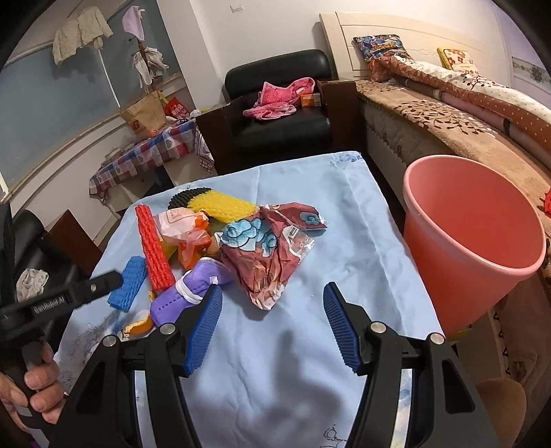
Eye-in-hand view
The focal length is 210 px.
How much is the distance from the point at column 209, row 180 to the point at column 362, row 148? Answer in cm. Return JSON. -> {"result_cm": 99.5}
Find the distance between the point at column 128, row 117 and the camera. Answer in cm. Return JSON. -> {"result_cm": 121.8}
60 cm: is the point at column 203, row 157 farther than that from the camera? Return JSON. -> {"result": true}
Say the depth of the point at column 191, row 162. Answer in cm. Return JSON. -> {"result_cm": 129.1}
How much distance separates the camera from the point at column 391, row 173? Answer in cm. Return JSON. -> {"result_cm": 79.4}
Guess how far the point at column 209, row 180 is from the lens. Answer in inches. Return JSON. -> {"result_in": 15.3}
